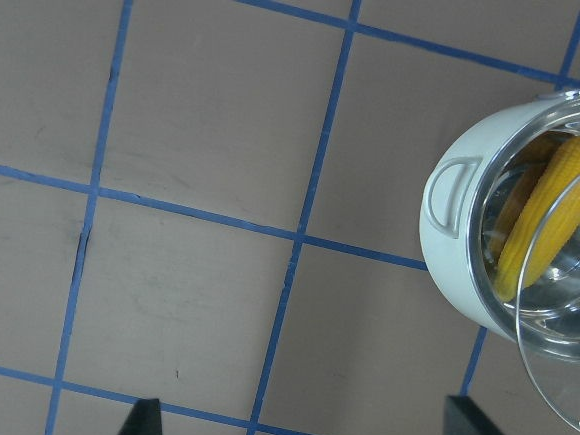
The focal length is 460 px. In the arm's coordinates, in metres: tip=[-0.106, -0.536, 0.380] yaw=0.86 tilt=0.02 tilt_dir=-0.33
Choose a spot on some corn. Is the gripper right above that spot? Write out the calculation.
Corn: at (563, 169)
Spot straight below the gripper: (271, 251)
Error right in the picture ≈ 0.280 m
Error up in the picture ≈ 0.089 m
Picture right, in the arm's axes = (cos(yaw), sin(yaw)) = (cos(0.86), sin(0.86)) = (0.652, 0.758)
Picture up, in the arm's axes = (-sin(yaw), cos(yaw)) = (-0.758, 0.652)
Move = error right · picture right + error up · picture up = 0.280 · (0.652, 0.758) + 0.089 · (-0.758, 0.652) = (0.115, 0.270) m
Goal = tip + move = (-0.106, -0.536) + (0.115, 0.270) = (0.009, -0.266) m
Length of the move = √(0.115² + 0.270²) = 0.293 m
Lined up (within 0.02 m)? 0.293 ≥ 0.02, so no
